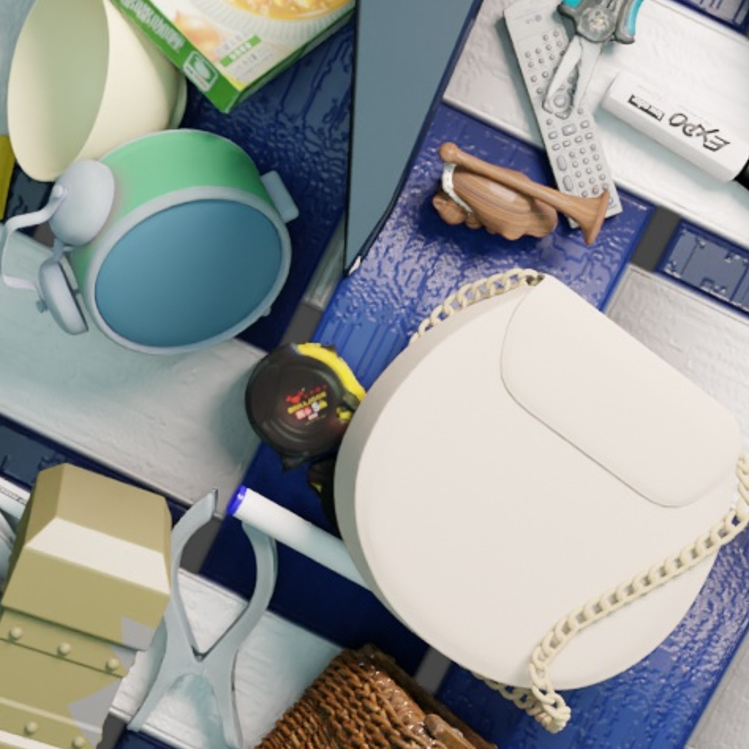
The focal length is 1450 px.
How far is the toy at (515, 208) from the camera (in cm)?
84.2
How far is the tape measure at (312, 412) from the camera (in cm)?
87.2
